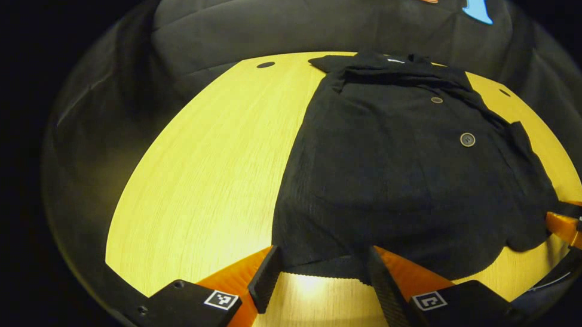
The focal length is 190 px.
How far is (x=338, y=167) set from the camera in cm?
16.9

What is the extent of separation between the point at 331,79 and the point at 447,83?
215mm

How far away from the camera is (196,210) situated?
0.171 metres

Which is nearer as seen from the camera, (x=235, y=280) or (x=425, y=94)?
(x=235, y=280)

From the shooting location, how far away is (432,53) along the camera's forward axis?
41.7 centimetres

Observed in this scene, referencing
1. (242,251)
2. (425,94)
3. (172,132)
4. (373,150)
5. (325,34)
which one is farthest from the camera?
(325,34)

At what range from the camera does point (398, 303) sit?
0.175 feet

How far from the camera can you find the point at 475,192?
0.113 metres

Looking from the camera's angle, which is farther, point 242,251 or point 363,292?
point 242,251

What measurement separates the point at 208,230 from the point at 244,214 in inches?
1.63

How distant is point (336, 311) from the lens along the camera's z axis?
0.301 feet

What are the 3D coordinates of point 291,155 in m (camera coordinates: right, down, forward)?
(0.001, -0.009, 0.190)

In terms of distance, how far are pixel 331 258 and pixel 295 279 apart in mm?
34

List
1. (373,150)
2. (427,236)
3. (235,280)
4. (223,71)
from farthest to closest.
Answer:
(223,71) → (373,150) → (427,236) → (235,280)

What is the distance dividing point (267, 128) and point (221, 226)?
5.69 inches

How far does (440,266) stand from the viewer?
0.088 meters

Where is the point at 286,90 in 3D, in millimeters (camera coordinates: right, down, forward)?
(-12, -144, 310)

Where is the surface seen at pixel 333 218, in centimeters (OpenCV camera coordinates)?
(3.2, 4.8, 13.7)

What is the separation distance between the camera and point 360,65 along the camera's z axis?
0.266 metres

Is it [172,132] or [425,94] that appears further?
[172,132]

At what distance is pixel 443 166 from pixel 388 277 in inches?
5.42

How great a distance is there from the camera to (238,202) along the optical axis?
170 millimetres

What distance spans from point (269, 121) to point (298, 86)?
0.121 meters
